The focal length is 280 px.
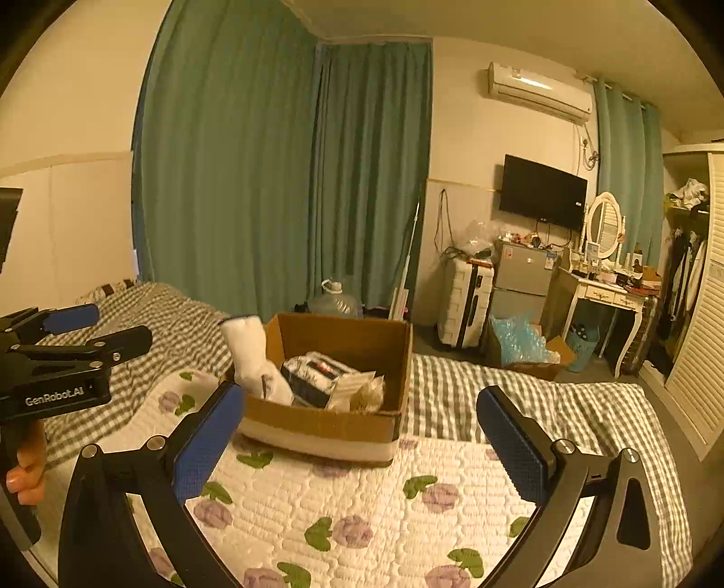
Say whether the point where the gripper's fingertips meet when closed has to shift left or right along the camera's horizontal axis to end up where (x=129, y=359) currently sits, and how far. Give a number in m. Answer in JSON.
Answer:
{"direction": "left", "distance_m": 0.138}

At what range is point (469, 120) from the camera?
1.641 meters

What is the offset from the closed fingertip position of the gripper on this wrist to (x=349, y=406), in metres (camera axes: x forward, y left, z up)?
(0.187, 0.016, -0.087)

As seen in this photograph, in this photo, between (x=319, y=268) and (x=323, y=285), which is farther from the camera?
(x=319, y=268)

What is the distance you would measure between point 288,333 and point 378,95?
2171mm

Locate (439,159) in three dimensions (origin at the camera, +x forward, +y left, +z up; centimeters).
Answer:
(181.8, -57.3, 106.1)

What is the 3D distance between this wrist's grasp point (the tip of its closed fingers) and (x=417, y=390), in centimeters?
33.9

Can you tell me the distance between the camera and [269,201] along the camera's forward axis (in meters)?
1.598

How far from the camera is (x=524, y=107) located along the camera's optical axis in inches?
57.59

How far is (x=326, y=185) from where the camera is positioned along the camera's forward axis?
208.9cm

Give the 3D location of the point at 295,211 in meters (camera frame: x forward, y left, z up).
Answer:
(1.938, 0.488, 0.675)

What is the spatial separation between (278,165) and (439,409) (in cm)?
172.1

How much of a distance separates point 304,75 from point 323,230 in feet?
4.301

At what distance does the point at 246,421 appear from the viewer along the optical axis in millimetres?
300

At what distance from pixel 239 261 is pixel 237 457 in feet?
4.384

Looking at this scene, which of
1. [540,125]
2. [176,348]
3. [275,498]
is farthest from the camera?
[540,125]

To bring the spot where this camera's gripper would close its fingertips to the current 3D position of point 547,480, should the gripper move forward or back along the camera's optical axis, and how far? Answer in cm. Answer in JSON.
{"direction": "back", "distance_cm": 7.6}

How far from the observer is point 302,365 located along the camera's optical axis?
0.384 meters

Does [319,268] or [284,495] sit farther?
[319,268]

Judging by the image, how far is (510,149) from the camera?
1.618 metres

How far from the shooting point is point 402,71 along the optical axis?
164.3cm

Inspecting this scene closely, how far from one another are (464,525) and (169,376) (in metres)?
0.503

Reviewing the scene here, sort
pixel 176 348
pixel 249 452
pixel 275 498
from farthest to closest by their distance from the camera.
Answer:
1. pixel 176 348
2. pixel 249 452
3. pixel 275 498

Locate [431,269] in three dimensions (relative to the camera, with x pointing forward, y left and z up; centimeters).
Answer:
(209.0, -53.1, 25.7)

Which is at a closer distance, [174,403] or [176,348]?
[174,403]

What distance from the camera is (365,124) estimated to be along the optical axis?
1.866m

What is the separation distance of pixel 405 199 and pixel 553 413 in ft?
6.267
